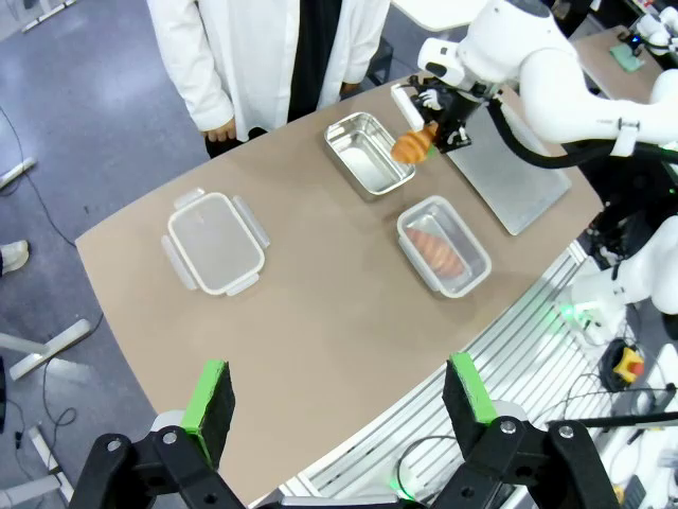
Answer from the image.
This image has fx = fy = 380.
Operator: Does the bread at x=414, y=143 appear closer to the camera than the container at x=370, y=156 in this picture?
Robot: Yes
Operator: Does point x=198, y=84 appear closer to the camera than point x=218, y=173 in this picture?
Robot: Yes
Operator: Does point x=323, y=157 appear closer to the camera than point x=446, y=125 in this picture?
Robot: No
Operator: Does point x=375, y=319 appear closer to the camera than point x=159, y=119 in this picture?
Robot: Yes
